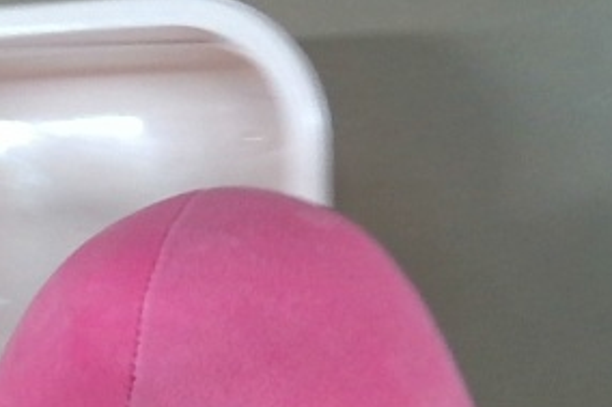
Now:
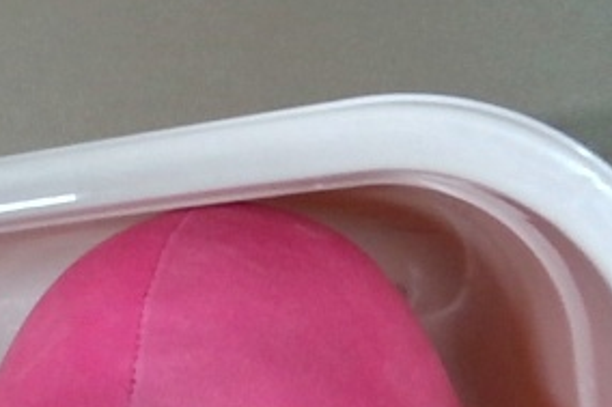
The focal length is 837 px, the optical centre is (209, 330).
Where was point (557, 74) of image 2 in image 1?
[356, 10]
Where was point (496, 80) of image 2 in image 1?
[321, 11]
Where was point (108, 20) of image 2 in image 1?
out of view
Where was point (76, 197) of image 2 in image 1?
[42, 31]
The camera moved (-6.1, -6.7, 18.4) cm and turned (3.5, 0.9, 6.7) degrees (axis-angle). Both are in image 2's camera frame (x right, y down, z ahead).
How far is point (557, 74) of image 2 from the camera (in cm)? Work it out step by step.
In image 1: (356, 10)
Lens distortion: small
Without the rotation = (356, 10) rotated by (-3.5, -0.9, -6.7) degrees = (305, 54)
Shift in x = 305 - 557 = -252 px
Pixels from centre = 305 - 209 = 96 px
Depth = (focal length * move right - pixels from centre * move ahead) / shift = (837 * (-6.1) - 96 * 18.4) / (-252) = (-5105.7 - 1766.4) / (-252) = -6872.1 / (-252) = 27.3 cm
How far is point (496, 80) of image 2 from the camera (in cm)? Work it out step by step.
In image 1: (321, 11)
Lens distortion: small
Without the rotation = (321, 11) rotated by (-3.5, -0.9, -6.7) degrees = (271, 59)
Shift in x = 271 - 496 = -225 px
Pixels from centre = 271 - 209 = 62 px
Depth = (focal length * move right - pixels from centre * move ahead) / shift = (837 * (-6.1) - 62 * 18.4) / (-225) = (-5105.7 - 1140.8) / (-225) = -6246.5 / (-225) = 27.8 cm
